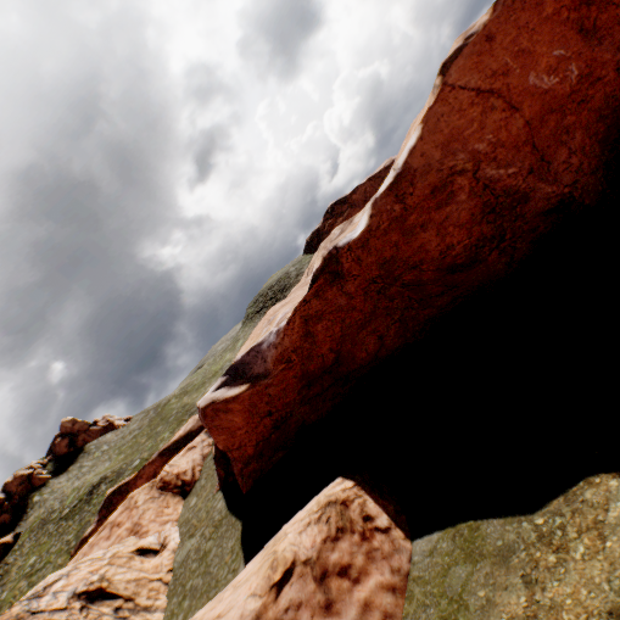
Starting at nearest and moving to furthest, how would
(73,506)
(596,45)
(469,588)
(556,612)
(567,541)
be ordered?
(556,612) → (567,541) → (469,588) → (596,45) → (73,506)

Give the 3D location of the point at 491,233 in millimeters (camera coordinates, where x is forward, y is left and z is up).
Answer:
(16191, -7565, 3253)

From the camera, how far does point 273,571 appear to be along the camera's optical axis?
11934mm

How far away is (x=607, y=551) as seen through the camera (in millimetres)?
8089

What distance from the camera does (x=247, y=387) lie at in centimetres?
1992

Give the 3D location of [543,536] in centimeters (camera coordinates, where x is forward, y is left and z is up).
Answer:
(918, -532, -512)

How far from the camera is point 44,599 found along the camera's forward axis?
63.6ft

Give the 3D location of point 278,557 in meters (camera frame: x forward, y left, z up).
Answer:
(12.26, 0.97, -7.50)

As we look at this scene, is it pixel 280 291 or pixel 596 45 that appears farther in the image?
pixel 280 291

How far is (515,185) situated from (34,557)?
193 feet

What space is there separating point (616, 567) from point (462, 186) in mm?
12031

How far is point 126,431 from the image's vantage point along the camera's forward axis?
65354 millimetres

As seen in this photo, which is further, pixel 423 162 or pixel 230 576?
pixel 230 576

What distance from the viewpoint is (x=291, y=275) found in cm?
6209

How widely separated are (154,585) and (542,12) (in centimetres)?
3244

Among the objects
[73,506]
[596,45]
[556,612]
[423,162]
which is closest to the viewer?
[556,612]

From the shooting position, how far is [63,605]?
19.0 meters

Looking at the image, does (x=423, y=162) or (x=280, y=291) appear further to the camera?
(x=280, y=291)

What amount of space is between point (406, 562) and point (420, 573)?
1.87 feet

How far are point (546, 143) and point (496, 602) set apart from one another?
15.5 meters

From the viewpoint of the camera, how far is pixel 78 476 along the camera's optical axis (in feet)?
197

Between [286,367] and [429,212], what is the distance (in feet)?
31.5

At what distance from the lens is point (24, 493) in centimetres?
6034
